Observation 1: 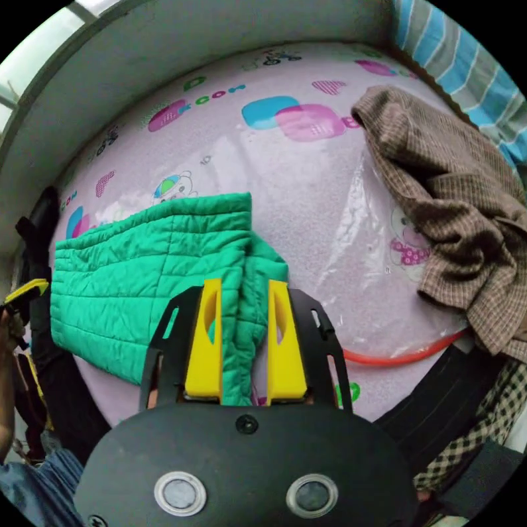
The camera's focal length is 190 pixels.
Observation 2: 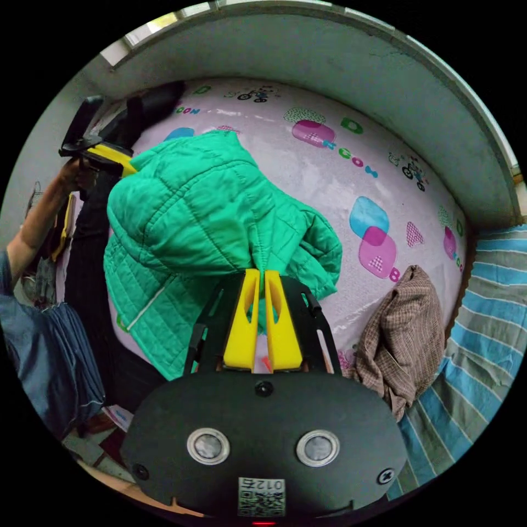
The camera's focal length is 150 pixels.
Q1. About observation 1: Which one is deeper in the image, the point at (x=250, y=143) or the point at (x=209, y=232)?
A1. The point at (x=250, y=143)

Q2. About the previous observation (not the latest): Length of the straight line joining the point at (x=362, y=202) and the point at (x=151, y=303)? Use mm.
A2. ~285 millimetres

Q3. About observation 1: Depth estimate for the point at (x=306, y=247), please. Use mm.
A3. ~225 millimetres

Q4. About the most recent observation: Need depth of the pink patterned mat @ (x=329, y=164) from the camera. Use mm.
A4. ~294 millimetres

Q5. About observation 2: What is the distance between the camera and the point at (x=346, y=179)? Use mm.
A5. ~292 millimetres

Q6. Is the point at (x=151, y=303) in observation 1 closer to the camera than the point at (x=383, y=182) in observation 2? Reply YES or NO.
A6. YES

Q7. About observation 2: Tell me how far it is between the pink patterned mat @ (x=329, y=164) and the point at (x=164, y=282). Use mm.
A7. ~459 millimetres

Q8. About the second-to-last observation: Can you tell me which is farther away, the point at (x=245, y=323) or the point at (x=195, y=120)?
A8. The point at (x=195, y=120)

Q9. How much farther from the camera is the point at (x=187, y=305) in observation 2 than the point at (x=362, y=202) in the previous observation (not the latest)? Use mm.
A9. 58 millimetres

